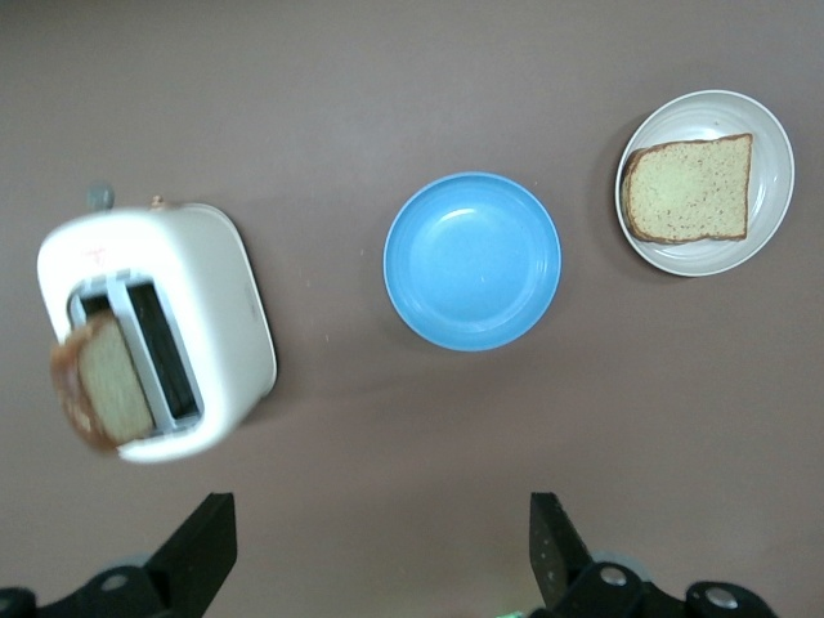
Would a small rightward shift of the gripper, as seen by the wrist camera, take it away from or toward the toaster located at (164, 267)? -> away from
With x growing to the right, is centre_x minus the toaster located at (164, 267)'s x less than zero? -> no
